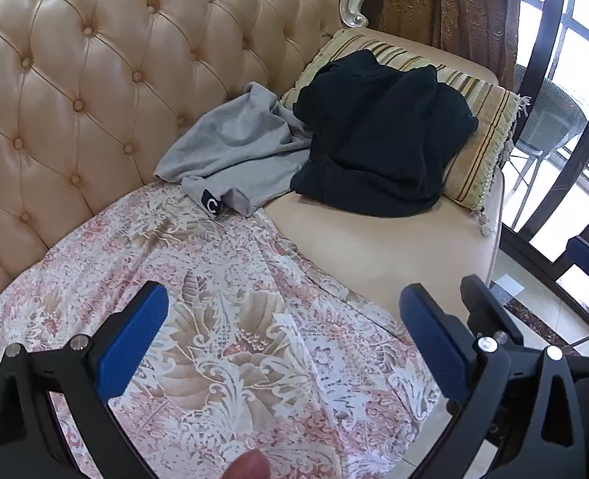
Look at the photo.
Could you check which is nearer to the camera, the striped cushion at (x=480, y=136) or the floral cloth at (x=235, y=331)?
The floral cloth

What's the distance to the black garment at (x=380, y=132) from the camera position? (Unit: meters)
0.413 meters

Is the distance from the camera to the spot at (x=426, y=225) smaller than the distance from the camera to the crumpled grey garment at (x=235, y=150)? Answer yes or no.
Yes

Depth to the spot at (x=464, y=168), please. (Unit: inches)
16.3 inches

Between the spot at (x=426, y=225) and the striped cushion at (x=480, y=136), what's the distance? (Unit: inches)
8.2 inches

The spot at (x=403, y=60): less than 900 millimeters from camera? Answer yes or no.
Yes

